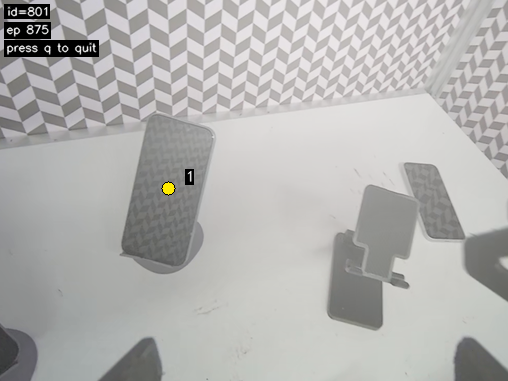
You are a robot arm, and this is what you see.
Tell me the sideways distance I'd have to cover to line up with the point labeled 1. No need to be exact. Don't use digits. Thirteen centimetres left
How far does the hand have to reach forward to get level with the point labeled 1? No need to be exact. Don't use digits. Twenty-six centimetres
